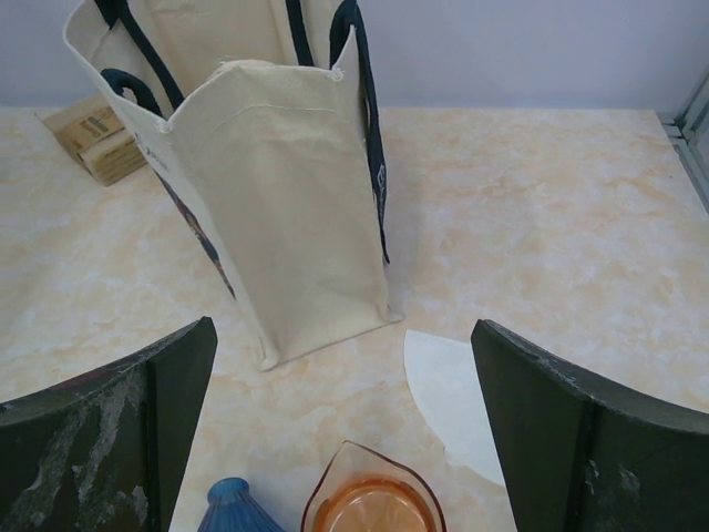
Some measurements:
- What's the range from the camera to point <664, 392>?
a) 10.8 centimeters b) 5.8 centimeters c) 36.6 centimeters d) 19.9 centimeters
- c
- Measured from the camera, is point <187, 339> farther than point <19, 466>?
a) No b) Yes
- b
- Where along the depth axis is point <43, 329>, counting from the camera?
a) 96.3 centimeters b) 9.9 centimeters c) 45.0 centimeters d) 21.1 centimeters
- c
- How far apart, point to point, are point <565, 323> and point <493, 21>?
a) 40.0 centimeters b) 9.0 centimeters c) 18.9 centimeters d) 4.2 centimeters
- a
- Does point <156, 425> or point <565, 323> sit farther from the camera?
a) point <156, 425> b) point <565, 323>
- b
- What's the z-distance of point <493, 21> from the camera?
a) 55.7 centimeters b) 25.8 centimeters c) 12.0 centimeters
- a
